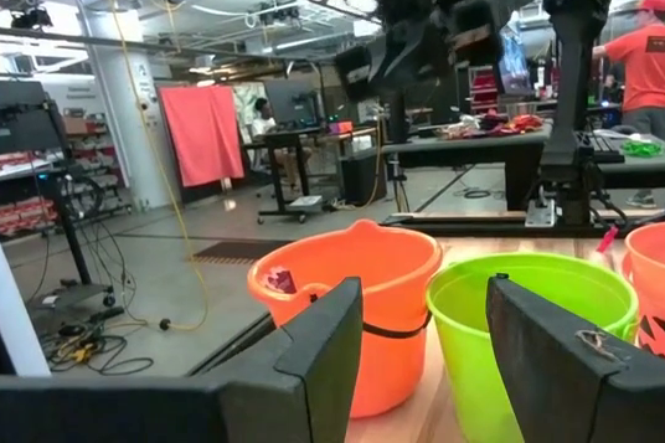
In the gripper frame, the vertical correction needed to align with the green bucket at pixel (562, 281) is 110 millimetres down.
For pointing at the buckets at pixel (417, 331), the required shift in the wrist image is down.
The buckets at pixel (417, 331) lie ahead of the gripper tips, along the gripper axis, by 176 millimetres.
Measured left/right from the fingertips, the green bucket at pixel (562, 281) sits 139 millimetres to the right.
